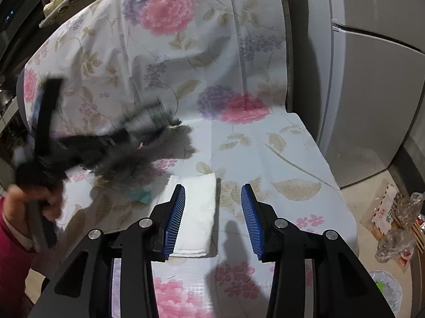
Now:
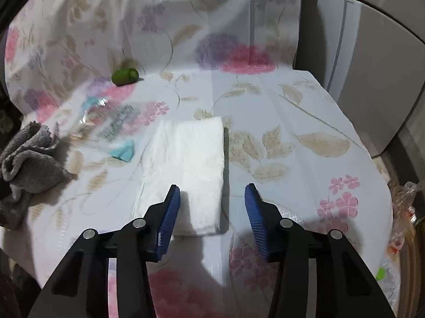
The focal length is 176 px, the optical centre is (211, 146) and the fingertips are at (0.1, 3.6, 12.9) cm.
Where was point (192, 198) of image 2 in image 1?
[189, 233]
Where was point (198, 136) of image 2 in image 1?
[196, 188]
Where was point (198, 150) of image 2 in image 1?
[197, 199]
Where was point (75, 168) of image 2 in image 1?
[105, 209]
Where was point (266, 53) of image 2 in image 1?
[259, 99]
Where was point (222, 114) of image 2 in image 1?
[217, 166]
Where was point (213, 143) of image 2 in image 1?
[207, 194]
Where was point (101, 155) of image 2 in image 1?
[125, 198]
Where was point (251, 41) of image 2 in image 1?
[244, 89]
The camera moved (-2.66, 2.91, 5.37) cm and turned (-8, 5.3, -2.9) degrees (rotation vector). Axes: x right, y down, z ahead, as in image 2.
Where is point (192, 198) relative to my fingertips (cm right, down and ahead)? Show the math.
Match in image 1: (189, 233)
Lens distortion: large, but it mostly cancels out here
With the camera's turn undone = (189, 233) rotated by (8, -5.3, 2.9) degrees = (170, 204)
Disparity in x = 170 − 192 = -22 px
Pixels from centre = 170 − 211 = -41 px
Depth = (focal length × move right − pixels from centre × move ahead) / disparity = (176 × (-2.66) − (-41) × 5.37) / (-22) = (-468.16 − (-220.17)) / (-22) = -247.99 / (-22) = 11.3 cm
Right of the camera ≈ -1.3 cm
Down from the camera ≈ 3.5 cm
Offset = (right, down, depth) − fingertips = (-1.3, 3.5, 11.3) − (0.1, 3.6, 12.9) = (-1.4, -0.1, -1.6) cm
Is that point where the fingertips would close? yes
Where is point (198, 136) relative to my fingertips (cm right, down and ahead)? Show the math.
Match in image 1: (196, 188)
Lens distortion: small
With the camera's turn undone = (196, 188) rotated by (8, -5.3, 2.9) degrees = (178, 162)
Disparity in y = 162 − 136 = 26 px
Pixels from centre = 162 − 146 = 16 px
Depth = (focal length × move down − pixels from centre × move ahead) / disparity = (176 × 2.91 − 16 × 5.37) / 26 = (512.16 − 85.92) / 26 = 426.24 / 26 = 16.4 cm
Right of the camera = (x − centre x) × depth / focal length = (198 − 211) × 16.4 / 176 = -1.2 cm
Down from the camera = (y − centre y) × depth / focal length = (136 − 146) × 16.4 / 176 = -0.9 cm
Offset = (right, down, depth) − fingertips = (-1.2, -0.9, 16.4) − (0.1, 3.6, 12.9) = (-1.3, -4.5, 3.5) cm
Is that point where the fingertips would close? no
